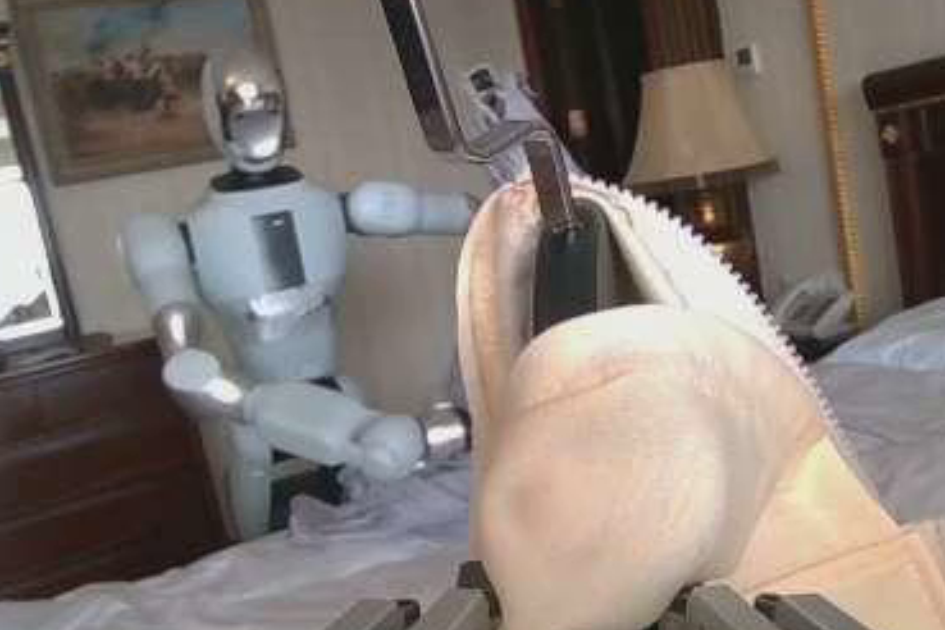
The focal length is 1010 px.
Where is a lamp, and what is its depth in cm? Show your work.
Pixel: (700, 149)
Endpoints: (634, 158), (750, 175)
Span in pixels = √((750 - 634)² + (175 - 158)²) = 117 px
Actual span ≈ 31.5 cm
Depth = focal length · actual span / span in pixels = 1010 · 31.5 / 117 = 271.9 cm
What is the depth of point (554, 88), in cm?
392.6
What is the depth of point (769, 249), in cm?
295.3
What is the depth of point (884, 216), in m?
2.532
